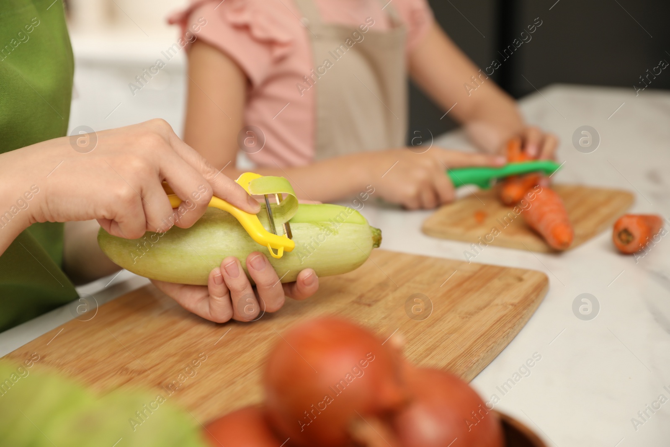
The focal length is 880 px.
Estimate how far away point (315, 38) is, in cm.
92.3
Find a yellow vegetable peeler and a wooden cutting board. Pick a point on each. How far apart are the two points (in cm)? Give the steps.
Yellow vegetable peeler: pixel (250, 218), depth ≈ 60.4 cm
Wooden cutting board: pixel (240, 350), depth ≈ 61.1 cm
Offset across the image ≈ 9.2 cm
Depth offset = 61.1 - 60.4 = 0.7 cm
Straight-line distance = √(offset across the image² + depth offset²) = √(9.2² + 0.7²) = 9.2 cm
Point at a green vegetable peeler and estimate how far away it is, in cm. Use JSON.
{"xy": [499, 172], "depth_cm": 84.5}
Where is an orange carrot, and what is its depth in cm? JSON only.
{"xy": [516, 182], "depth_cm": 84.1}
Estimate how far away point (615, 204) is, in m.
0.823
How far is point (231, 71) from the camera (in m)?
0.862
